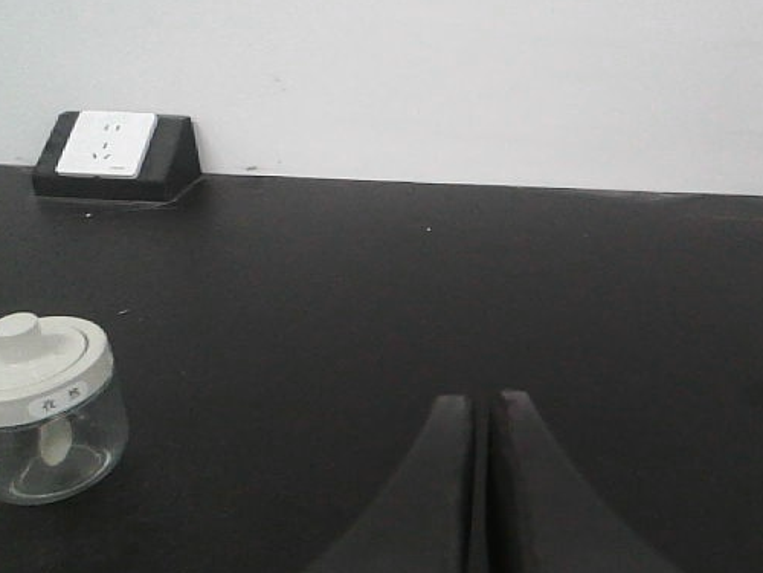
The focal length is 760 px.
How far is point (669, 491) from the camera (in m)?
0.45
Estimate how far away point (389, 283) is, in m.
0.66
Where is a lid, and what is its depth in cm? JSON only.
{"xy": [51, 361], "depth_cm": 40.6}
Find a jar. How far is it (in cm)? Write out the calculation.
Location: (58, 408)
Edges: (60, 317), (60, 498)
Span in pixels = 498 − 317 = 181 px
Real span ≈ 10.1 cm
Distance = focal length × real span / span in pixels = 760 × 10.1 / 181 = 42.4 cm
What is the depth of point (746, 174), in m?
0.87
